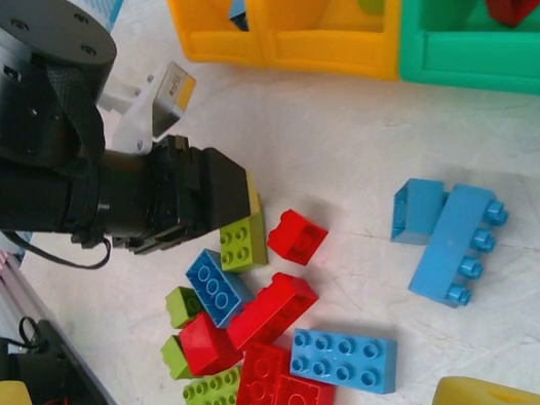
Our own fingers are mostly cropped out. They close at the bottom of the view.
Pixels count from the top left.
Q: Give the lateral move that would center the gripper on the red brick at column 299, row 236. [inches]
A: My estimate is 2.0 in to the right.
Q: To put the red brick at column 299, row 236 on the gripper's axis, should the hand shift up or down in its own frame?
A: In the tool frame, the vertical direction toward the red brick at column 299, row 236 is down.
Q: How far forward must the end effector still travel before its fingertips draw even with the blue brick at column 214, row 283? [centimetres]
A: Around 22.3 cm to go.
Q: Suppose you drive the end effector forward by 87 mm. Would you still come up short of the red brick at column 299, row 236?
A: yes
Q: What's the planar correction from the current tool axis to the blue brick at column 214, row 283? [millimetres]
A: Shift 11 mm to the left and 103 mm down.
